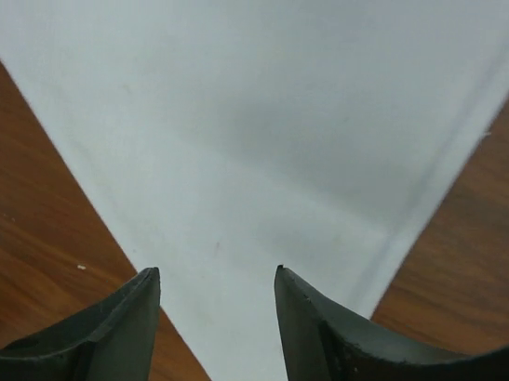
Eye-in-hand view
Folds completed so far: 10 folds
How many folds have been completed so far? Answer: 10 folds
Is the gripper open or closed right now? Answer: The gripper is open, with a gap between its two fingers.
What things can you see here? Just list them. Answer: Pale cloth-like sheet, brown wooden surface, two dark gripper fingers
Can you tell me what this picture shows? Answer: Two dark gripper fingers are held over a plain, pale cloth-like sheet lying on a brown wooden surface.
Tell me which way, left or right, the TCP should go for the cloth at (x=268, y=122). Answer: Relative to the end effector, the cloth at (x=268, y=122) falls on the right.
